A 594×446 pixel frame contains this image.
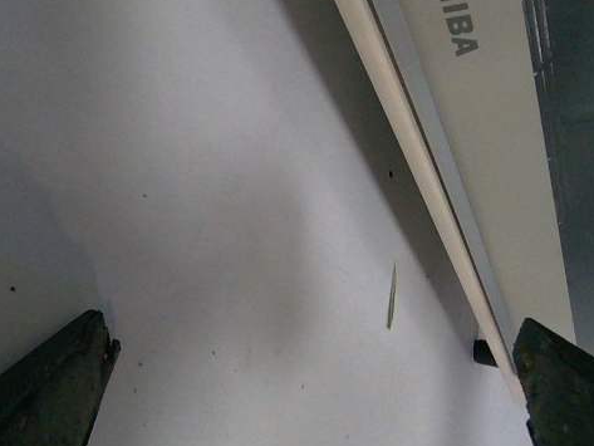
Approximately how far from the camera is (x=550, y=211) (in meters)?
0.177

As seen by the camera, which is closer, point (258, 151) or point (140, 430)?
point (140, 430)

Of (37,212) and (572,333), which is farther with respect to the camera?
(572,333)

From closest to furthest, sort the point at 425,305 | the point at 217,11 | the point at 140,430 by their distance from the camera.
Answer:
1. the point at 140,430
2. the point at 217,11
3. the point at 425,305

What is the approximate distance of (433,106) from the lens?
15.0cm

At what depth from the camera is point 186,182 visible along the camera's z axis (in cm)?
12.2

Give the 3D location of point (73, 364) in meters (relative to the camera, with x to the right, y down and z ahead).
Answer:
(-0.037, 0.023, 0.079)

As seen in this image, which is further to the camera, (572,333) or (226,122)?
(572,333)

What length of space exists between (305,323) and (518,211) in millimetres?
84

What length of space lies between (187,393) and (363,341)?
105 mm

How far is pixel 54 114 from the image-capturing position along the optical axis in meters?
0.093

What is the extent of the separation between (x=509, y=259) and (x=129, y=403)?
160mm

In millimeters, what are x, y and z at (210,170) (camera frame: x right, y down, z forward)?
(-23, -14, 130)

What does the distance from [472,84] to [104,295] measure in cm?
10.9

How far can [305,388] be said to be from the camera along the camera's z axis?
0.561 feet

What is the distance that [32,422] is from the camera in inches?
2.69

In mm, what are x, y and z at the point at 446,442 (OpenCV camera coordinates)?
(91, 135, 309)

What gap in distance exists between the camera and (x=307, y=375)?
172mm

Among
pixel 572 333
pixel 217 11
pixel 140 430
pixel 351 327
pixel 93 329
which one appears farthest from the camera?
pixel 572 333

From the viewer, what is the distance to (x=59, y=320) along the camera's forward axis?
92mm

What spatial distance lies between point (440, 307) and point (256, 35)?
207mm

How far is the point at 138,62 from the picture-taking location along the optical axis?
11.0 centimetres

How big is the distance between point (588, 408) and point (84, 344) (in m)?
0.082
